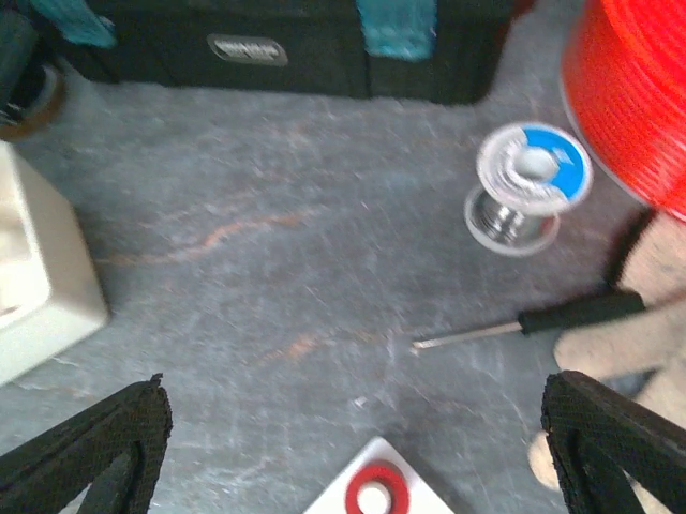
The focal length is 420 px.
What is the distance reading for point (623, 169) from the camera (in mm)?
288

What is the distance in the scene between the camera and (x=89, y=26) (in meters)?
0.32

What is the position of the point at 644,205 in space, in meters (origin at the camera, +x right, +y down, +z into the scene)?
(0.214, -0.035, 0.289)

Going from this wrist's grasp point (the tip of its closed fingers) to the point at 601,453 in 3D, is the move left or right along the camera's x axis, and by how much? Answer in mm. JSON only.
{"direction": "right", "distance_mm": 47}

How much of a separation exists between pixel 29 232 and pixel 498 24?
1.072 ft

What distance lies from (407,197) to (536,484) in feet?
0.66

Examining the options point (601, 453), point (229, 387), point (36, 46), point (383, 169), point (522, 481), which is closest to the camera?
point (601, 453)

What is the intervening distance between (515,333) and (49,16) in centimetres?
41.5

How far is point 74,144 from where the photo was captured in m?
0.39

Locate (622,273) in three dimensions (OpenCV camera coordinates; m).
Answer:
(0.179, 0.012, 0.262)

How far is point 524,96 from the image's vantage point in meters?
0.34

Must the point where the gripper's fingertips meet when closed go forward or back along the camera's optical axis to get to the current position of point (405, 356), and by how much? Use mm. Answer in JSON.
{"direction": "forward", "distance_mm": 177}

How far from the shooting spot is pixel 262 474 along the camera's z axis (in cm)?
25.5

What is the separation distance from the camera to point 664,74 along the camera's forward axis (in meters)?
0.23

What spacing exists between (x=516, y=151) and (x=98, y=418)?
249 millimetres

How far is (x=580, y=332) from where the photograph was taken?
259 millimetres

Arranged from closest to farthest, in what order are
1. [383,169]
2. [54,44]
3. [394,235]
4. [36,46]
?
[394,235] → [383,169] → [54,44] → [36,46]

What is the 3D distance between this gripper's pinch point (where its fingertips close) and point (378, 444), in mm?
167

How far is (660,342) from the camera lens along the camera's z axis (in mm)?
244

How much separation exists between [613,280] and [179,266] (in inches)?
12.03

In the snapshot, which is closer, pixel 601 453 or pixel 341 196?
pixel 601 453

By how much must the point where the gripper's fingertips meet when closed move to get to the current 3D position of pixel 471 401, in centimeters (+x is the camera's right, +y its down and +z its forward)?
(8.0, 5.7, 16.0)

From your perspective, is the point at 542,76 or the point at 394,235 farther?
the point at 542,76

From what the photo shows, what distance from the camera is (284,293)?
0.30 m

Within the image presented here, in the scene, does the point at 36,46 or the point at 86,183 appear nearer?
the point at 86,183

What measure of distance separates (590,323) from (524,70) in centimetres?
22.1

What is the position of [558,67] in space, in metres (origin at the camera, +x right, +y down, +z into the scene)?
(0.184, -0.158, 0.347)
